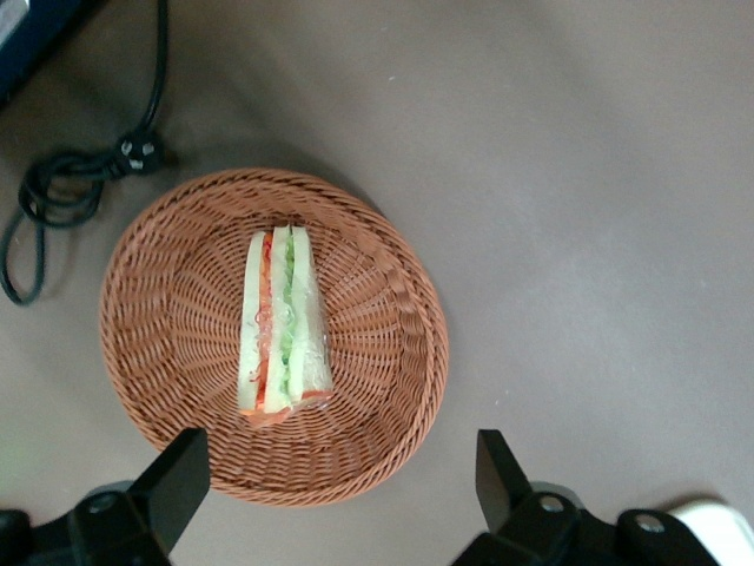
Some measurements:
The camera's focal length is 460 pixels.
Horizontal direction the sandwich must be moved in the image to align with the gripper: right.
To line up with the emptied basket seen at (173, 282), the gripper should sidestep left.
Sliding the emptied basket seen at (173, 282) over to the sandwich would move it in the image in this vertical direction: down.
